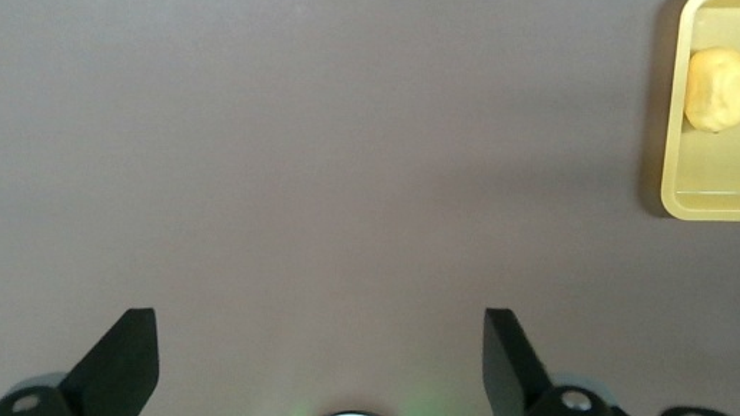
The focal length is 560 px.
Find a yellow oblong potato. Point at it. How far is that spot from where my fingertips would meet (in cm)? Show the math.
Where the fingertips would meet: pixel (321, 345), depth ≈ 16.4 cm
Yellow oblong potato: pixel (719, 80), depth ≈ 58.4 cm
Forward = object depth − fingertip depth = 58.4 − 16.4 = 42.0 cm
Right of the fingertips ≈ 39.5 cm
Down from the fingertips ≈ -12.1 cm
Distance = √(forward² + right² + down²) = √(42.0² + 39.5² + (-12.1)²) = 58.9 cm
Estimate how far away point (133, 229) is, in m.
0.692
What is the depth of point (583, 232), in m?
0.661
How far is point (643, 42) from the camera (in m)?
0.615
